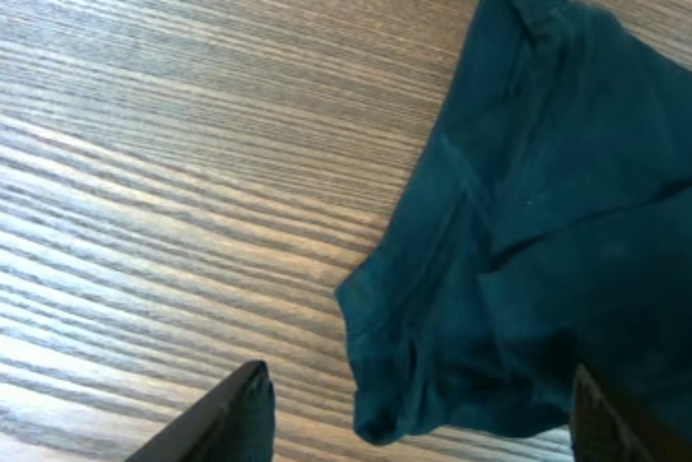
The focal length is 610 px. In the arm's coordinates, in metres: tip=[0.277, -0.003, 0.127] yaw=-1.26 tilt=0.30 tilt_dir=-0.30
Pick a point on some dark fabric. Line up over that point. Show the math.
Dark fabric: pixel (636, 232)
Where the gripper would land: (360, 189)
Error right in the image: about 0.113 m
Error up in the image: about -0.021 m
Image right, in the arm's axes = (cos(yaw), sin(yaw)) = (cos(-1.26), sin(-1.26)) = (0.306, -0.952)
Image up, in the arm's axes = (-sin(yaw), cos(yaw)) = (0.952, 0.306)
Move = error right * image right + error up * image up = 0.113 * (0.306, -0.952) + (-0.021) * (0.952, 0.306) = (0.015, -0.114) m
Target = tip + move = (0.277, -0.003) + (0.015, -0.114) = (0.292, -0.117) m
Distance to move = sqrt(0.015^2 + (-0.114)^2) = 0.115 m
Lined up to begin with (within 0.02 m)? 0.115 >= 0.02, so no
